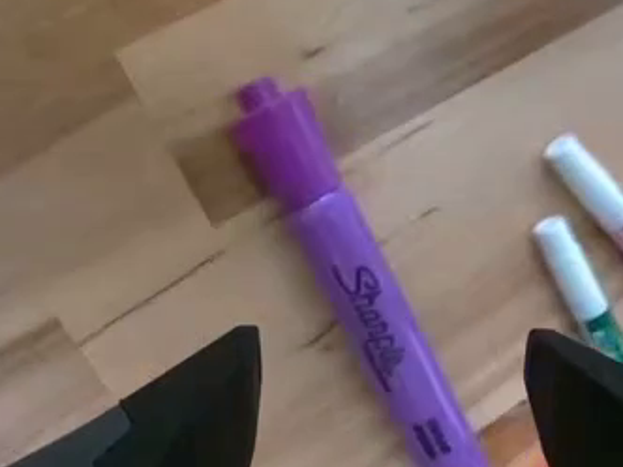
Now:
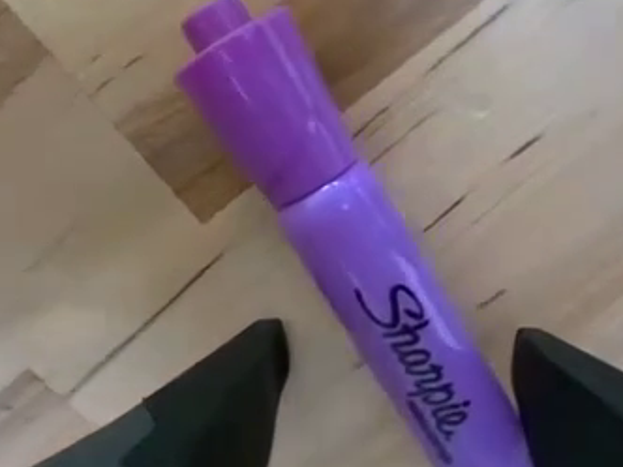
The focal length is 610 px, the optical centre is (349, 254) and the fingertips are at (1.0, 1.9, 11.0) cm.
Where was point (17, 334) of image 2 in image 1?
[53, 288]
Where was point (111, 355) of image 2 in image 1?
[123, 315]
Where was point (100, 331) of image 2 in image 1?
[119, 294]
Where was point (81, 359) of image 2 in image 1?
[98, 316]
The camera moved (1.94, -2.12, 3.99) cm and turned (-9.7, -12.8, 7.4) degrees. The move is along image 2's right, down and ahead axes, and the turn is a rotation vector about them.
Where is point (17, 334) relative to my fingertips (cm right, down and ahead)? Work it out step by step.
In image 1: (53, 288)
Lens distortion: small
Without the rotation = (53, 288) rotated by (9.7, 12.8, -7.4) degrees = (207, 212)
Parallax in x = 207 − 17 = 190 px
Pixels from centre = 207 − 349 = -142 px
Depth = (focal length × move right − pixels from centre × move ahead) ÷ parallax = (610 × 1.94 − (-142) × 3.99) ÷ 190 = (1183.4 − (-566.58)) ÷ 190 = 1749.98 ÷ 190 = 9.2 cm
Right of the camera = (x − centre x) × depth ÷ focal length = (17 − 349) × 9.2 ÷ 610 = -5.0 cm
Down from the camera = (y − centre y) × depth ÷ focal length = (334 − 254) × 9.2 ÷ 610 = 1.2 cm
Offset = (right, down, depth) − fingertips = (-5.0, 1.2, 9.2) − (1.0, 1.9, 11.0) = (-6.0, -0.7, -1.8) cm
Is that point where the fingertips would close? no
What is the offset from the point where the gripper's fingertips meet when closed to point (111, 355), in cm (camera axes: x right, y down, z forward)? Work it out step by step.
In image 1: (123, 315)
Lens distortion: small
Without the rotation = (123, 315) rotated by (9.7, 12.8, -7.4) degrees = (272, 229)
Parallax in x = 272 − 111 = 161 px
Pixels from centre = 272 − 349 = -77 px
Depth = (focal length × move right − pixels from centre × move ahead) ÷ parallax = (610 × 1.94 − (-77) × 3.99) ÷ 161 = (1183.4 − (-307.23)) ÷ 161 = 1490.63 ÷ 161 = 9.3 cm
Right of the camera = (x − centre x) × depth ÷ focal length = (111 − 349) × 9.3 ÷ 610 = -3.6 cm
Down from the camera = (y − centre y) × depth ÷ focal length = (355 − 254) × 9.3 ÷ 610 = 1.5 cm
Offset = (right, down, depth) − fingertips = (-3.6, 1.5, 9.3) − (1.0, 1.9, 11.0) = (-4.6, -0.4, -1.7) cm
Is that point where the fingertips would close? maybe
